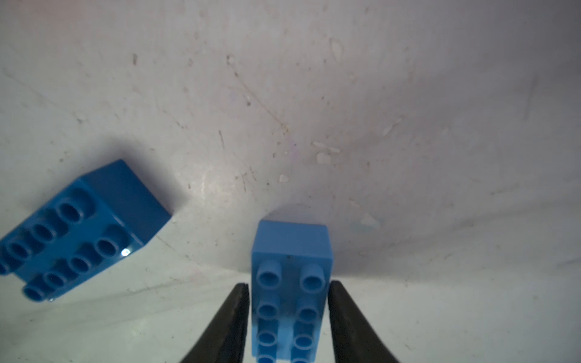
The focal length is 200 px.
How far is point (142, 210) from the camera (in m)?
0.088
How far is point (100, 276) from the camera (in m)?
0.115
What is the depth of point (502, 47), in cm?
6.9
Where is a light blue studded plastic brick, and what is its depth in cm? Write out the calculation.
Location: (291, 250)
Opposite edges: (251, 291), (327, 291)
Size in pixels = 327 - 251 = 76 px
Real size: about 3.0 cm
Distance = focal length * real size / size in pixels = 200 * 3.0 / 76 = 7.9 cm
